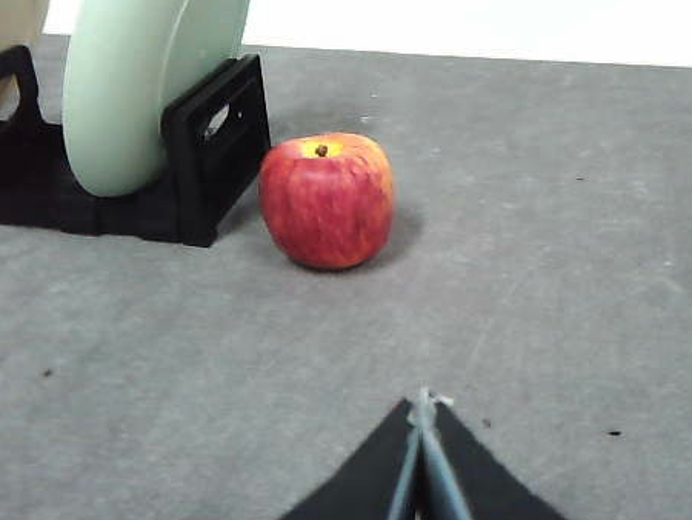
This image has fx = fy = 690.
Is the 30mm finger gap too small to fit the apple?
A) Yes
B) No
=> A
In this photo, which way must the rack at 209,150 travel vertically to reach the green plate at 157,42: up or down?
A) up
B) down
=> A
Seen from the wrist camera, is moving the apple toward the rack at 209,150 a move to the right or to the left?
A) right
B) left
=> B
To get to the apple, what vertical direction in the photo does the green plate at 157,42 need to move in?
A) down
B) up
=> A
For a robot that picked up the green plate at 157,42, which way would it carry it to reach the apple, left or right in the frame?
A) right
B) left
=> A
